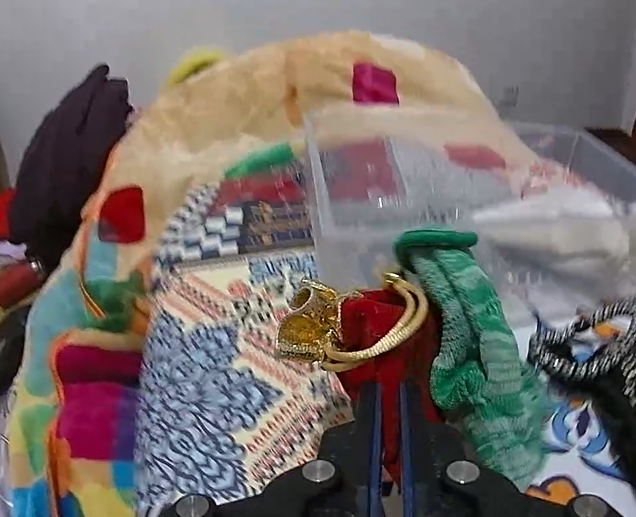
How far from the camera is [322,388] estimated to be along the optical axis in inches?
7.75

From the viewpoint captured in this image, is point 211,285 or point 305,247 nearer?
point 211,285

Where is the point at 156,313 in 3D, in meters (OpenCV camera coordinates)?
(-0.107, 0.034, 0.251)

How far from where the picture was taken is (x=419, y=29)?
1351mm

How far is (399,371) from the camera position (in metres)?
0.125

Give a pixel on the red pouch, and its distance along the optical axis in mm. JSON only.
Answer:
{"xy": [386, 325], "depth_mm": 127}

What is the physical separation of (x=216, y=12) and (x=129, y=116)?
705 millimetres

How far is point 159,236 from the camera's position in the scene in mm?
524

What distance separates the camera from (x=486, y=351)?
12.5cm

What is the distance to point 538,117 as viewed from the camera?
1683mm

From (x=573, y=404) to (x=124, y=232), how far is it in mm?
554

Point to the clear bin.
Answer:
[485,205]

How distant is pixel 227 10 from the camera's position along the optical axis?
119.9 centimetres

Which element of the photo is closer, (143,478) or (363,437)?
(363,437)

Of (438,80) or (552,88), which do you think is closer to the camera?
(438,80)

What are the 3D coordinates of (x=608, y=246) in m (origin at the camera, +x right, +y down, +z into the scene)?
(0.165, -0.010, 0.192)

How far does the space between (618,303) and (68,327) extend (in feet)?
1.790

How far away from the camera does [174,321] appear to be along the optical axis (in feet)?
0.784

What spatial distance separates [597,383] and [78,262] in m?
0.574
